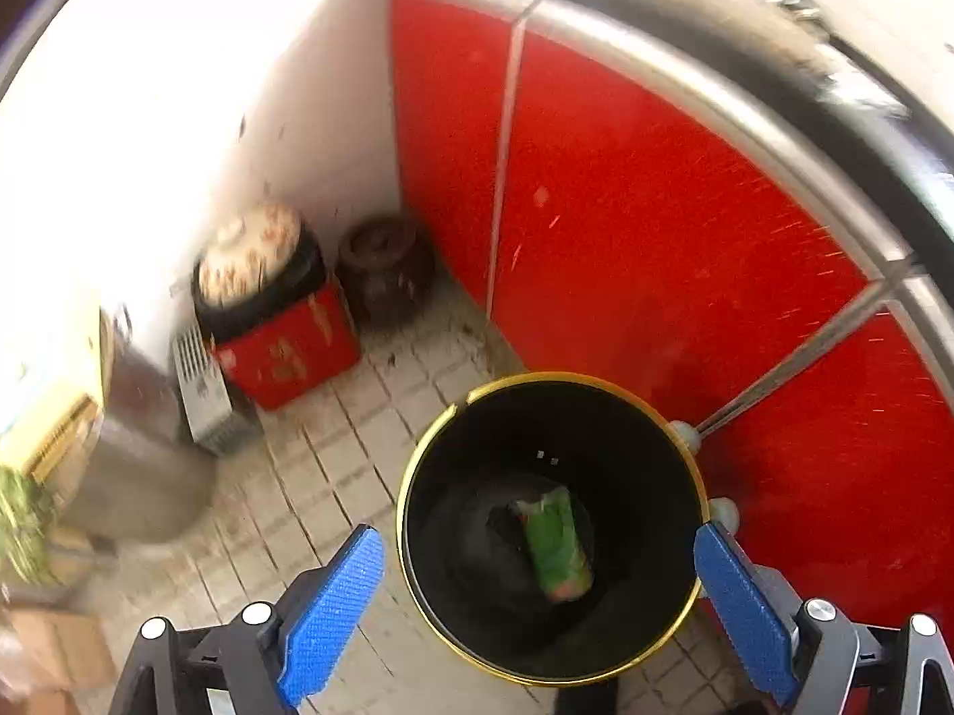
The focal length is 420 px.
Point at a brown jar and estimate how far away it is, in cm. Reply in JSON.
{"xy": [388, 258], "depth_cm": 73.3}
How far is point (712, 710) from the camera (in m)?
0.668
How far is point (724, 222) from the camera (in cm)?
25.9
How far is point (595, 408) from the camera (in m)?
0.373
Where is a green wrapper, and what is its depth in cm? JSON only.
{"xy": [560, 550], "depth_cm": 47.2}
